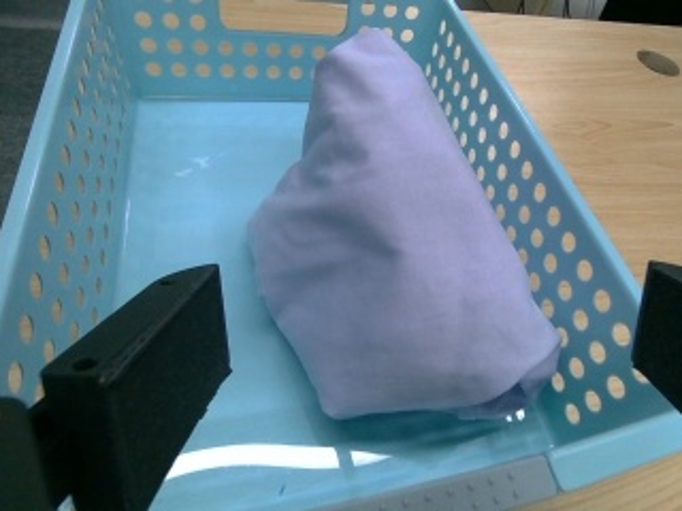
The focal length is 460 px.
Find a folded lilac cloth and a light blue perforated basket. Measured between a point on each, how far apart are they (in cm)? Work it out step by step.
Folded lilac cloth: at (399, 256), depth ≈ 16.8 cm
Light blue perforated basket: at (67, 182), depth ≈ 17.5 cm
Difference in the image plane ≈ 13.0 cm
Depth difference = 17.5 - 16.8 = 0.7 cm
Straight-line distance = √(difference in the image plane² + depth difference²) = √(13.0² + 0.7²) = 13.0 cm
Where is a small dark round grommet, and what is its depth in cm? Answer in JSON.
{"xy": [659, 62], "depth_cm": 49.7}
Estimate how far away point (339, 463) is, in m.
0.19
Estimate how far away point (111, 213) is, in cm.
22.6
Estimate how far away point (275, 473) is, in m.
0.19
